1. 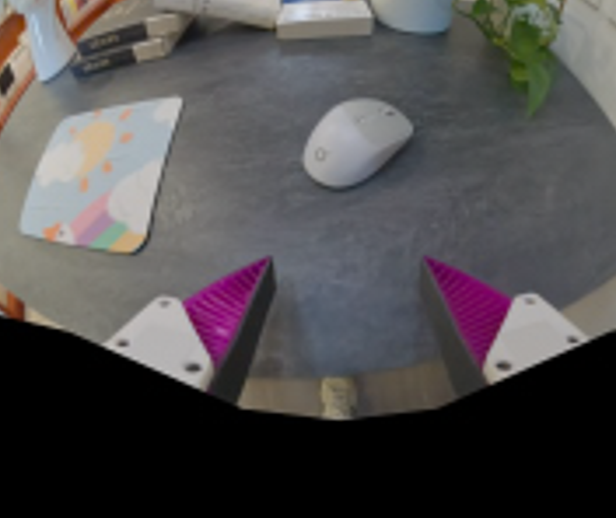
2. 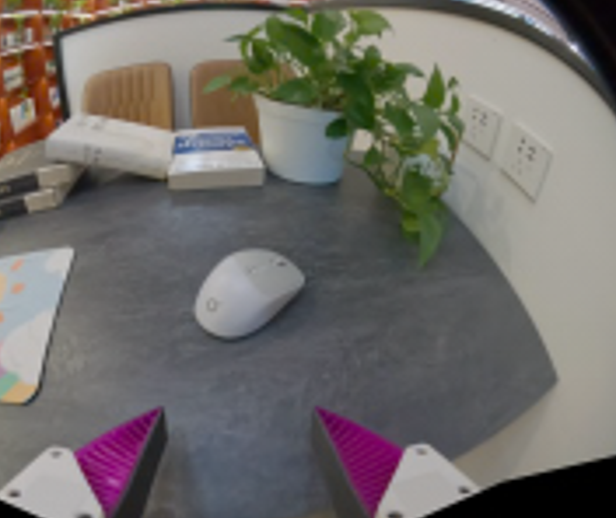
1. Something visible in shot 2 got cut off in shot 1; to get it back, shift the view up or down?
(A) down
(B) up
B
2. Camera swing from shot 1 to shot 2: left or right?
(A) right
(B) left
A
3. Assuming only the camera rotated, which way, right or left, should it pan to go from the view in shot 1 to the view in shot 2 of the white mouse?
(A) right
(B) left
A
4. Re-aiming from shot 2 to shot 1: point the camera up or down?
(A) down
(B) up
A
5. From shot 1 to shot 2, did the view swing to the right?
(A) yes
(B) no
A
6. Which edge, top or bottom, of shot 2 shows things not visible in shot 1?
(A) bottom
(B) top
B
